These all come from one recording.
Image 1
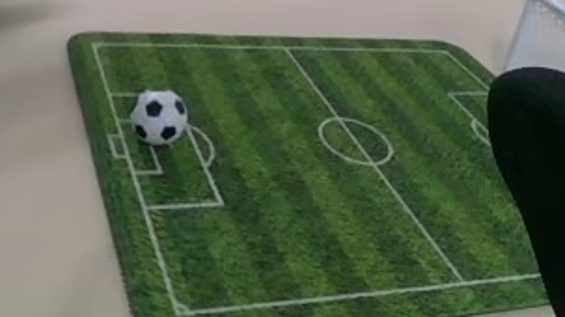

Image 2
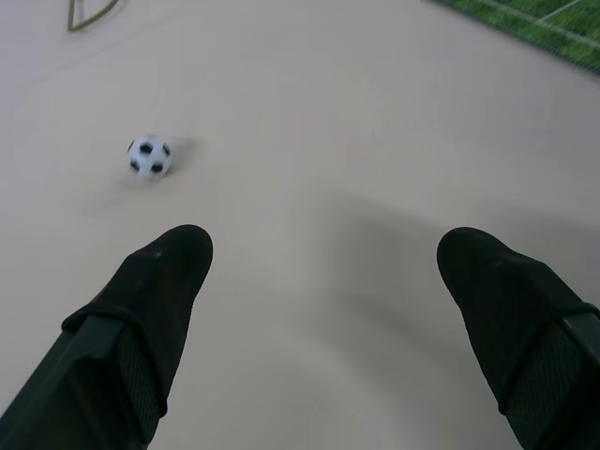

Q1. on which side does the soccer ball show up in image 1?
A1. left

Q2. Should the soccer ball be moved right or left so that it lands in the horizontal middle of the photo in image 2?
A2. right

